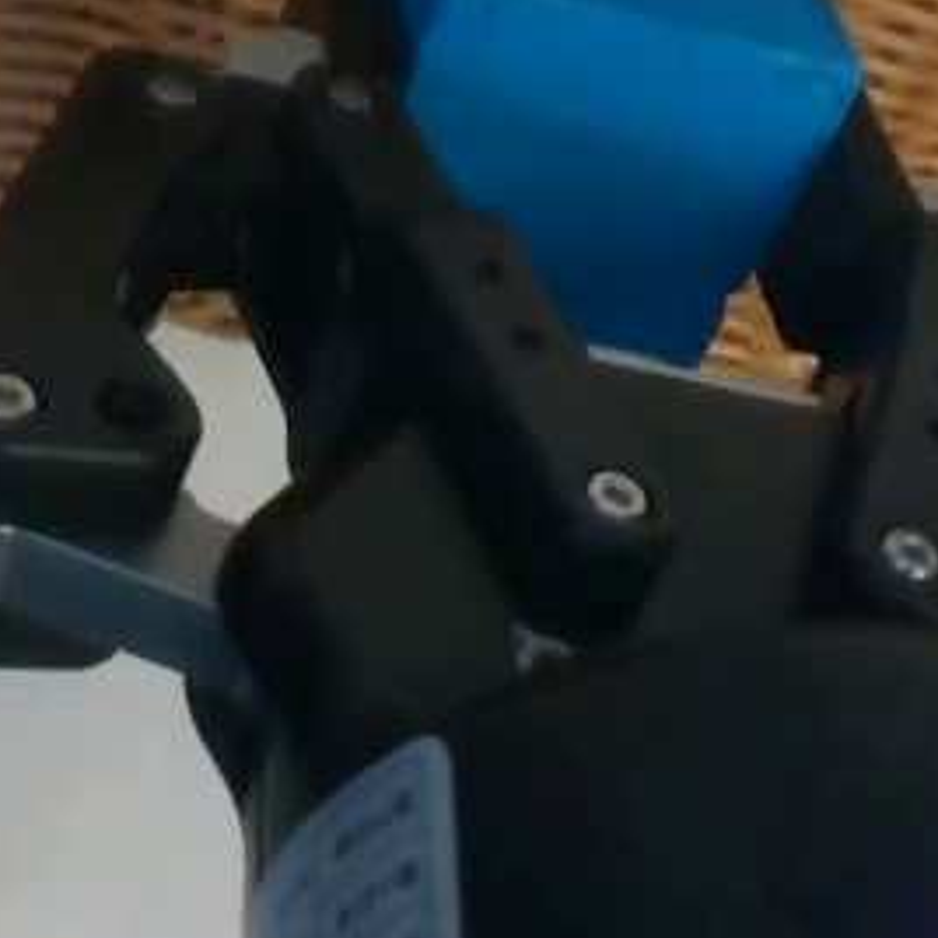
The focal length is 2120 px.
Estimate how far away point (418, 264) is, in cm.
16.0
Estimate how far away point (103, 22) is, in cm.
34.8
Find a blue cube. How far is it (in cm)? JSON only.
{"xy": [631, 57], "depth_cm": 20.1}
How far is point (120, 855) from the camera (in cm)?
52.9
